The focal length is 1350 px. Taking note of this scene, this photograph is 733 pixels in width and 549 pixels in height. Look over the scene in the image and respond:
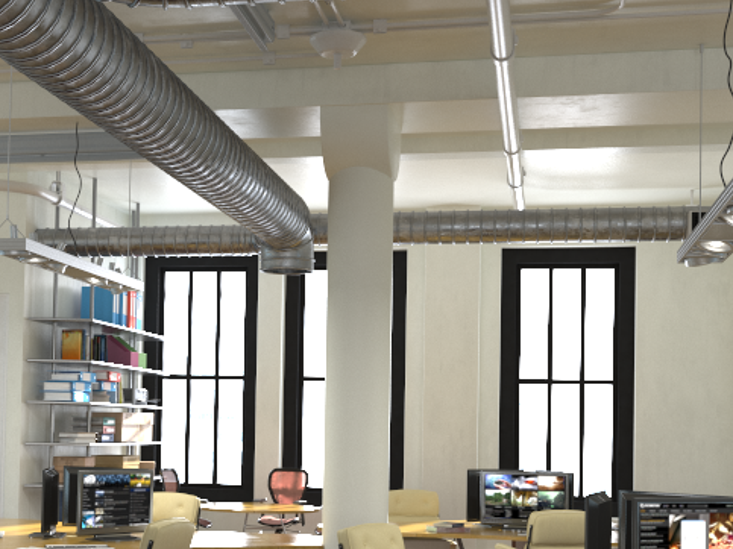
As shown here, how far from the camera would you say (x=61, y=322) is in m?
14.3

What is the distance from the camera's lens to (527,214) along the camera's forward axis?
1307 cm

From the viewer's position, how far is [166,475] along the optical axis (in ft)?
50.8

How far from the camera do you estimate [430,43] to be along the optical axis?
9.96 m

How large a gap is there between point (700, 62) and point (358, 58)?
2426mm

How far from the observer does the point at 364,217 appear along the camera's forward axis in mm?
10671

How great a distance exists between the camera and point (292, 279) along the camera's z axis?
17.6 meters

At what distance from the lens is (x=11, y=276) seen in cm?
1407

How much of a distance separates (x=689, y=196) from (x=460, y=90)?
673cm

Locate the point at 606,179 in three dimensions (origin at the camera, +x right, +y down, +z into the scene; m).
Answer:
(2.56, -1.01, 15.32)

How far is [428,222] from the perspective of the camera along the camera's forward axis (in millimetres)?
13151

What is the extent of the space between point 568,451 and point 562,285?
2939mm

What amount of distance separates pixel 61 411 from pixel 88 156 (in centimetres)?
479

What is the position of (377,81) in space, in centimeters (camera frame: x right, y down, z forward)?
(6, -146, 1048)

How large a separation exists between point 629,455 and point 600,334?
8008 millimetres

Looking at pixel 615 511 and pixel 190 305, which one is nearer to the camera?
pixel 615 511

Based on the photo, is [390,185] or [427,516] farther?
[427,516]

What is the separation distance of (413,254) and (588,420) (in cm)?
846

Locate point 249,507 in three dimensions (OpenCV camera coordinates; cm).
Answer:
(-131, 263, 1503)

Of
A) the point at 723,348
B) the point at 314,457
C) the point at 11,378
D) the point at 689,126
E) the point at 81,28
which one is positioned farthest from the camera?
the point at 314,457

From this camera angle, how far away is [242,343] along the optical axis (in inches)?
929

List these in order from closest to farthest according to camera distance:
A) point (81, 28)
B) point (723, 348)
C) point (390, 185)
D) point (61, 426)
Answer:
point (81, 28) < point (390, 185) < point (61, 426) < point (723, 348)

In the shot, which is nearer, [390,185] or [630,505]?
[630,505]
